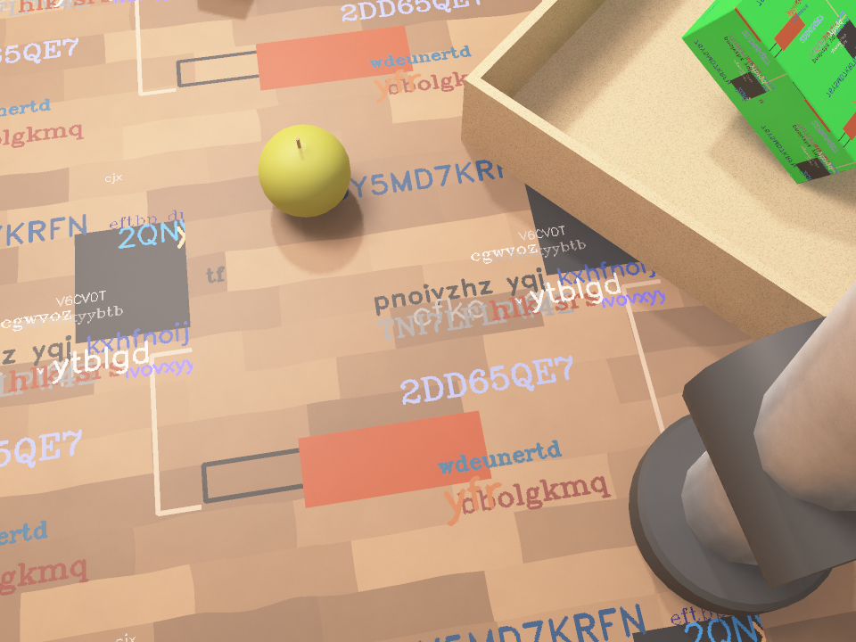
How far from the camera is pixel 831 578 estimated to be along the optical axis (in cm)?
58.9

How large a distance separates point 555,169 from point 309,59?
240mm

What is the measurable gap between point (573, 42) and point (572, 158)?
172mm

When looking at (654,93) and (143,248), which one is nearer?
(143,248)

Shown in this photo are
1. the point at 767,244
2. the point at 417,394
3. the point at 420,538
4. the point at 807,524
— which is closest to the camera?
the point at 807,524

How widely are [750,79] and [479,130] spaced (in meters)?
0.201

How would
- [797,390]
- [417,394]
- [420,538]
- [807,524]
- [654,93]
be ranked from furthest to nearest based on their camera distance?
[654,93] → [417,394] → [420,538] → [807,524] → [797,390]

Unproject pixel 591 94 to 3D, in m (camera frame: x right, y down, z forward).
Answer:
(0.134, -0.185, 0.740)

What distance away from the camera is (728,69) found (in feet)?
2.181

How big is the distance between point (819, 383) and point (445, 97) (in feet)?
1.547

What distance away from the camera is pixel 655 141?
72.2 cm

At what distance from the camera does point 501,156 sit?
703 mm

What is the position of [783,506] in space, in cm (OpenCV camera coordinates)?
(16.7, 8.8, 42.6)

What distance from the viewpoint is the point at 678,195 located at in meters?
0.702

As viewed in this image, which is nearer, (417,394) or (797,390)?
(797,390)

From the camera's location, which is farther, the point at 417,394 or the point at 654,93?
the point at 654,93

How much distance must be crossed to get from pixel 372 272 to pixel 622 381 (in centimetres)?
20.0

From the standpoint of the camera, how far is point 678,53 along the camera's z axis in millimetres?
757

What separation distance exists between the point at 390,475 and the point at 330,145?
9.44 inches

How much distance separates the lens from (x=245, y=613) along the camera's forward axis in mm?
580

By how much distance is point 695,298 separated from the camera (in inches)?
26.32

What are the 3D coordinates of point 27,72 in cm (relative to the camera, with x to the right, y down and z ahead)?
(-33.3, -20.6, 75.1)

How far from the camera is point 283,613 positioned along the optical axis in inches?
22.82
